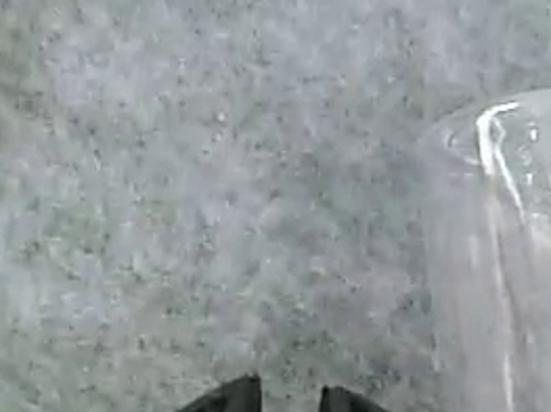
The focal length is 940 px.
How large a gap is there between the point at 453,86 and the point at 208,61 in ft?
0.165

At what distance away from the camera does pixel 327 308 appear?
17.1 centimetres

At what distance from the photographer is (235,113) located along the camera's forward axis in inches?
7.05

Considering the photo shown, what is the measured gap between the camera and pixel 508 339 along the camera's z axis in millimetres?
177

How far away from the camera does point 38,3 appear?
6.97 inches

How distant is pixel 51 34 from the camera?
0.576 ft

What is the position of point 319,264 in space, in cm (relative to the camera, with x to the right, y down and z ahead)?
(0.8, 1.1, 17.3)

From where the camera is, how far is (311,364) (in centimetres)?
16.7

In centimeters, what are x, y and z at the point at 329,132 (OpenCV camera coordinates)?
(1.1, -1.4, 18.2)

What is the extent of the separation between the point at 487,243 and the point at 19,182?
0.284 ft

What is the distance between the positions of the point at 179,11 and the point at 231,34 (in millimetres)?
10

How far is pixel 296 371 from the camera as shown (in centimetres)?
16.6

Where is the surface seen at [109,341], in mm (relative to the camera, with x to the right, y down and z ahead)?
(-28, 23, 160)

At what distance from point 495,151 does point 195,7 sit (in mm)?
65

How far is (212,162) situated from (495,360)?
2.55 inches

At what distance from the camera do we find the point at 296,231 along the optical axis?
17.4cm

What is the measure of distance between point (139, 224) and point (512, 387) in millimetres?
75

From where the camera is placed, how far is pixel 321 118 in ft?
0.600
